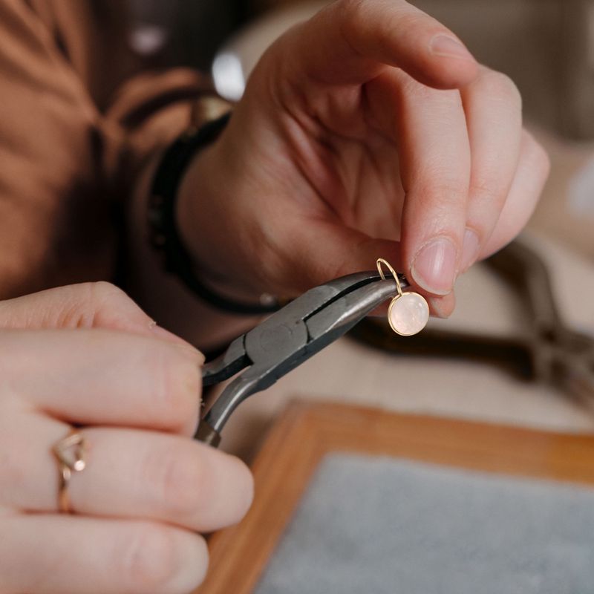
A gripper closing on the earring needs an opening of about 9 mm.
From the viewpoint of this photo, the finger ring is 193 mm away.
A grasp on the black beaded bracelet requires a jaw opening of about 9 mm.
The distance between the lens and the earring is 240 mm.
At full length, the earring measures close to 19 mm.
The span of the finger ring along its longest direction is 16 mm.
